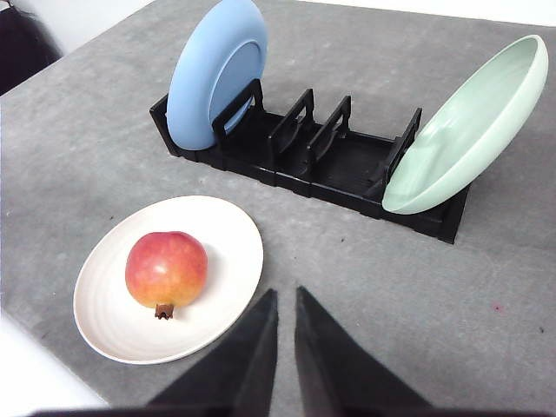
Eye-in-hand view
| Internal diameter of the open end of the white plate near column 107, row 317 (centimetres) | 19.1 |
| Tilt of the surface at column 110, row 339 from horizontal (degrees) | 33 |
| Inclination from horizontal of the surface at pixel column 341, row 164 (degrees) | 1 |
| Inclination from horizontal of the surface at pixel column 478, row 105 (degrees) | 64 |
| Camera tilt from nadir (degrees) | 42 |
